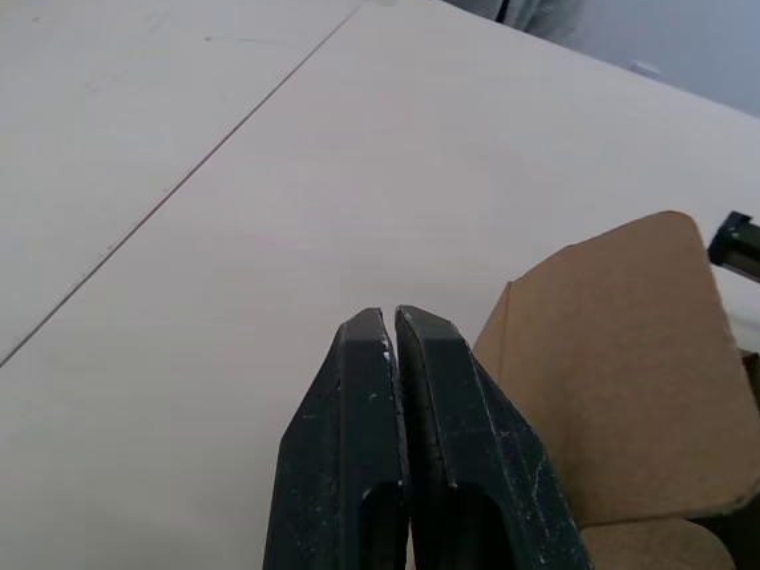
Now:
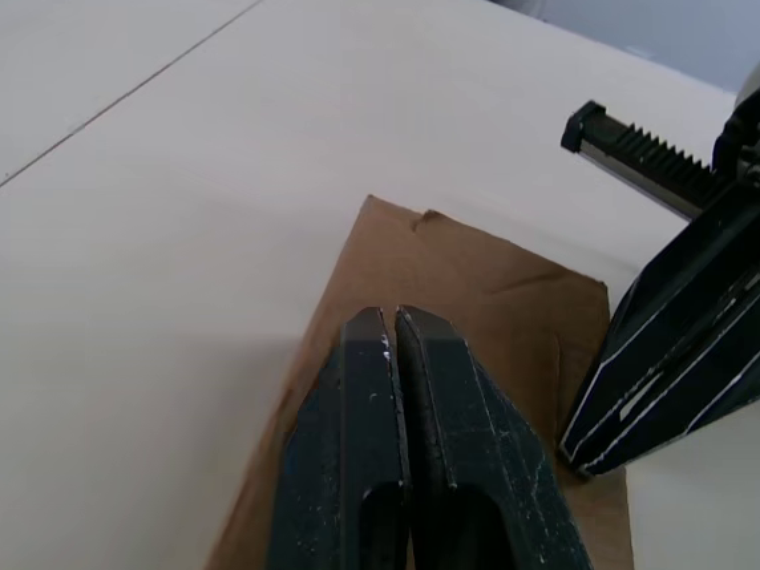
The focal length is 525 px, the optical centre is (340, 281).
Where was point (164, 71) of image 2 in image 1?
[234, 122]
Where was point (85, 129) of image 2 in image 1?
[168, 189]
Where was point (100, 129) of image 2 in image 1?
[182, 189]
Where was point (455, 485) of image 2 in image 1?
on the gripper
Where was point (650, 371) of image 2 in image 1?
out of view
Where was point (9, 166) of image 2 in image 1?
[101, 233]
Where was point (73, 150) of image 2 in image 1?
[160, 213]
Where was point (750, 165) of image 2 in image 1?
out of view
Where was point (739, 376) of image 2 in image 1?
out of view
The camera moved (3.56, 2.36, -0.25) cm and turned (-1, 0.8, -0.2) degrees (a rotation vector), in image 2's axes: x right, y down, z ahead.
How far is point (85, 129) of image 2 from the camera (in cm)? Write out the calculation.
Match in image 1: (168, 189)
Lens distortion: small
Without the rotation = (168, 189) rotated by (1, -0.8, 0.2) degrees = (160, 178)
Parallax in x = 160 - 85 = 75 px
Pixels from centre = 160 - 340 = -180 px
Depth = (focal length * move right - pixels from centre * move ahead) / parallax = (525 * 3.56 - (-180) * (-0.25)) / 75 = (1869 - 45) / 75 = 1824 / 75 = 24.3 cm
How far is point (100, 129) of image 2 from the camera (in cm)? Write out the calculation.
Match in image 1: (182, 189)
Lens distortion: small
Without the rotation = (182, 189) rotated by (1, -0.8, 0.2) degrees = (174, 179)
Parallax in x = 174 - 100 = 74 px
Pixels from centre = 174 - 340 = -166 px
Depth = (focal length * move right - pixels from centre * move ahead) / parallax = (525 * 3.56 - (-166) * (-0.25)) / 74 = (1869 - 41.5) / 74 = 1827.5 / 74 = 24.7 cm
